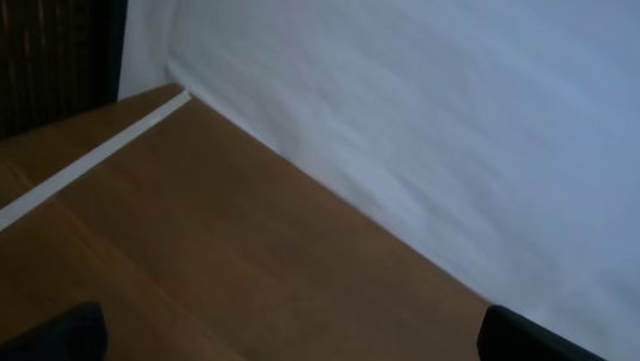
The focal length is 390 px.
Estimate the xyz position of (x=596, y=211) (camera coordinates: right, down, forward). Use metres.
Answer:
(0.400, 0.045, 0.598)

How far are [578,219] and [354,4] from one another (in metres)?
0.464

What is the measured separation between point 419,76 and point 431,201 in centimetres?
21.8

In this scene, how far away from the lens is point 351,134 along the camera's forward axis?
692 mm

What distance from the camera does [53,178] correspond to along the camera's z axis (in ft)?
1.693

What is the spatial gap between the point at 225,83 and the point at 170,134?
152 mm

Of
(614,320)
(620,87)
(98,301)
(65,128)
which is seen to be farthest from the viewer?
(614,320)

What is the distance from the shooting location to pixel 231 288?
0.516m

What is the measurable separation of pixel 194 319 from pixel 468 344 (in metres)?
0.426

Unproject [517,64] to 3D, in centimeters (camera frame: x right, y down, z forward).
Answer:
(26.2, -15.5, 54.2)

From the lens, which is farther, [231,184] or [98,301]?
[231,184]

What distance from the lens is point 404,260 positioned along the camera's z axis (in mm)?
701

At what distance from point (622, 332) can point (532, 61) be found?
47.1 cm

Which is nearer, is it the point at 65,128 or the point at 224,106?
the point at 65,128

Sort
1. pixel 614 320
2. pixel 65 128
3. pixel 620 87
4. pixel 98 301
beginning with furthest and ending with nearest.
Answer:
pixel 614 320 > pixel 65 128 > pixel 620 87 > pixel 98 301

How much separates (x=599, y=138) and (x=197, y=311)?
0.575 meters

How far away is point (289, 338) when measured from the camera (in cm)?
50.2

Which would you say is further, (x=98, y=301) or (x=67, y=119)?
(x=67, y=119)

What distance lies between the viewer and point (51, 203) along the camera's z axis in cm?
48.9

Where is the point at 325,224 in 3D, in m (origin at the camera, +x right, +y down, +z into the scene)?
(0.008, 0.076, 0.680)

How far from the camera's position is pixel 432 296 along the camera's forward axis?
26.22 inches

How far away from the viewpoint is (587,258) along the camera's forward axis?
0.636 m

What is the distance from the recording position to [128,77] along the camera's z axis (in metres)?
0.853
